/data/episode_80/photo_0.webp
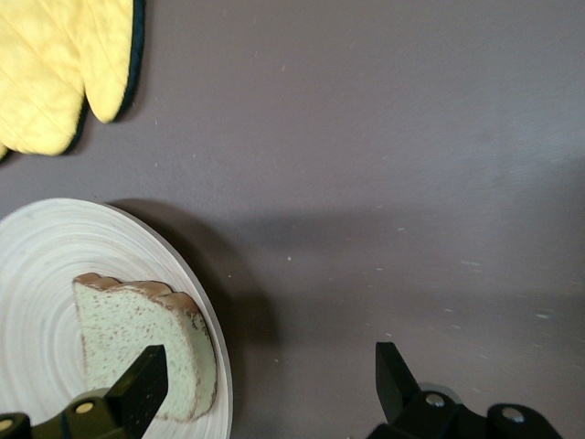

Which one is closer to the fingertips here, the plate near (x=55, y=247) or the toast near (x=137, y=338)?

toast

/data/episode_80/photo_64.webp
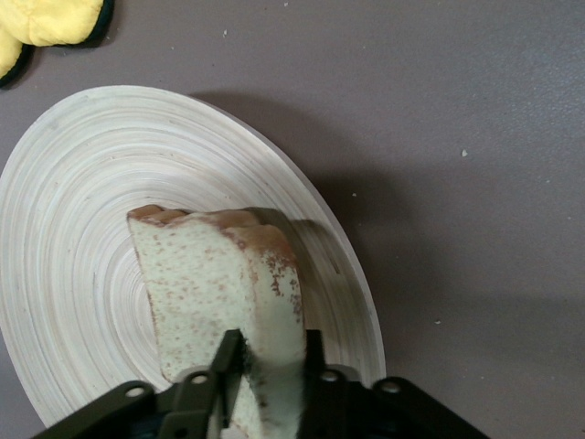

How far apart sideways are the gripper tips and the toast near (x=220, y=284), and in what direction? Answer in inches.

left 0.9

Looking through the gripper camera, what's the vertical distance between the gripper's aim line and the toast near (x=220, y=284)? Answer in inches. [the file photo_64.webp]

up 1.3

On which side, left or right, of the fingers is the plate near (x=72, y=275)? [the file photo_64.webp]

left

